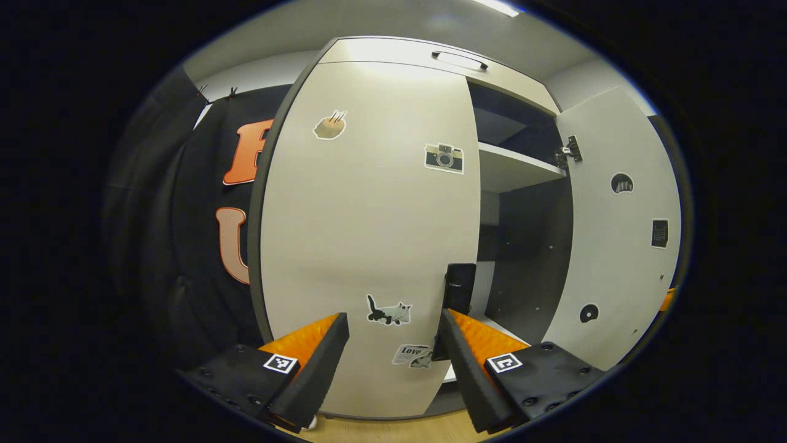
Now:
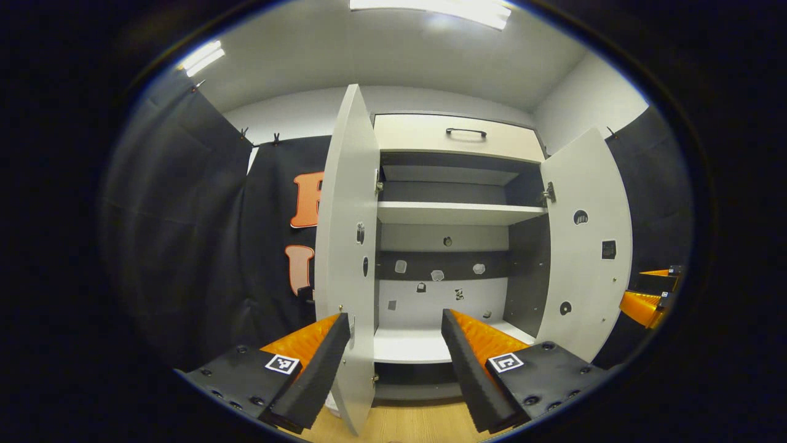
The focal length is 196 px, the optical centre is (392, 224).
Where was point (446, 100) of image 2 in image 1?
hidden
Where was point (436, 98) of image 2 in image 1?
hidden
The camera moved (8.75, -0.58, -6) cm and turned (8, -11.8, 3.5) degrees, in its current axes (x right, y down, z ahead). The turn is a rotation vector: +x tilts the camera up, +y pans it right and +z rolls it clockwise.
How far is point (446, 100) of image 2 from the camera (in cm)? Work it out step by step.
In image 1: hidden, so can't triangulate
Depth by eye ~ 116.0 cm
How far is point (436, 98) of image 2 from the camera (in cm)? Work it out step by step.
In image 1: hidden, so can't triangulate
Depth by eye ~ 116.9 cm
